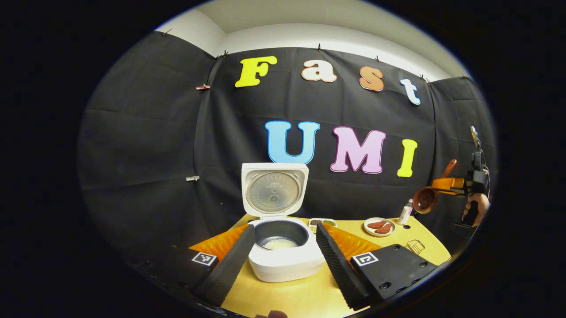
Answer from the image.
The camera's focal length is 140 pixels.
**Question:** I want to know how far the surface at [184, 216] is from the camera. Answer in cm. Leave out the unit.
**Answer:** 72.7

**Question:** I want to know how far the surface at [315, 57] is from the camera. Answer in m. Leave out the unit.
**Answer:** 0.747

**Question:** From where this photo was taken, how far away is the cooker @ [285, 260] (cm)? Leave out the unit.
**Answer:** 27.1

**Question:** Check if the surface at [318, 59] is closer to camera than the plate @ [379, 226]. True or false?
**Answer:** False

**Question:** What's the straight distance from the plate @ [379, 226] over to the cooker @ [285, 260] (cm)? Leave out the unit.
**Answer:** 63.4

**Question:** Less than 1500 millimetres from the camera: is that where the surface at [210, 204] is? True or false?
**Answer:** True

